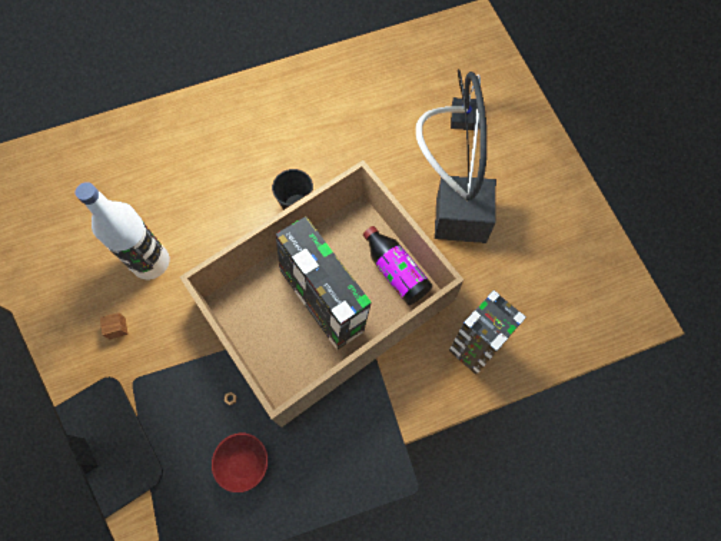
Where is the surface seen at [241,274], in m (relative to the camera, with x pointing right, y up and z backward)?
(-0.235, -0.007, -1.200)

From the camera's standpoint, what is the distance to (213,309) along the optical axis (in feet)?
3.855

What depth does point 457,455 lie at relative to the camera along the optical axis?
5.938ft

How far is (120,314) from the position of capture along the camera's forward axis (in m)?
1.154

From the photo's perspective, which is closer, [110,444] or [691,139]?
[110,444]

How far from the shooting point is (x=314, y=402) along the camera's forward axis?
3.635 feet

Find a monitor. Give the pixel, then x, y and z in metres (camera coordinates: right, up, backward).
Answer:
(23, 444), at (-0.457, -0.235, -0.839)

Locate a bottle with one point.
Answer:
(396, 266)

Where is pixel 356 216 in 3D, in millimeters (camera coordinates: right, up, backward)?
(-7, 110, -1239)

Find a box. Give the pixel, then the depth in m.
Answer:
[322, 282], 1.022 m

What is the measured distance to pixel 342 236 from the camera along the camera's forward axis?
122.4 cm

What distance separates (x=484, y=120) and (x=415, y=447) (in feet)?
3.690

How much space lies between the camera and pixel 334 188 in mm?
1149

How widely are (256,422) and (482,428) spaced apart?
0.937 meters

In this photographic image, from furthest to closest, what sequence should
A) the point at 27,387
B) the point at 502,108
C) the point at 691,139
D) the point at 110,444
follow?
the point at 691,139 → the point at 502,108 → the point at 110,444 → the point at 27,387

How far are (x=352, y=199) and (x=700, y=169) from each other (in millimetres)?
1517

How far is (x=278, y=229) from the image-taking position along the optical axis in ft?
3.753

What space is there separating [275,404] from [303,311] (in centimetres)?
18.0

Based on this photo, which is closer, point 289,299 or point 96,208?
point 96,208

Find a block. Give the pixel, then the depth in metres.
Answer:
(113, 325), 1.134 metres

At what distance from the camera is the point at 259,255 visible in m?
1.184
